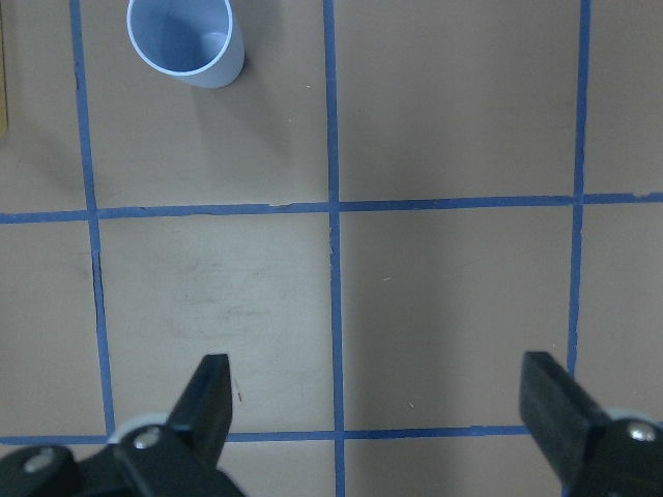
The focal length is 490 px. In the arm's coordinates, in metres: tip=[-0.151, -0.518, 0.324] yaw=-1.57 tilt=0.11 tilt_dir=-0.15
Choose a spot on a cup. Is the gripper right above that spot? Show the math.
Cup: at (186, 39)
Spot straight below the gripper: (354, 253)
Offset right in the image ≈ -0.152 m
Offset up in the image ≈ 0.202 m
Image right, in the arm's axes = (cos(yaw), sin(yaw)) = (cos(-1.57), sin(-1.57)) = (0.001, -1.000)
Image up, in the arm's axes = (-sin(yaw), cos(yaw)) = (1.000, 0.001)
Move = offset right × image right + offset up × image up = -0.152 × (0.001, -1.000) + 0.202 × (1.000, 0.001) = (0.202, 0.152) m
New position = tip + move = (-0.151, -0.518) + (0.202, 0.152) = (0.051, -0.366) m
Distance to move = √(0.202² + 0.152²) = 0.253 m
Lined up (within 0.02 m)? 0.253 ≥ 0.02, so no
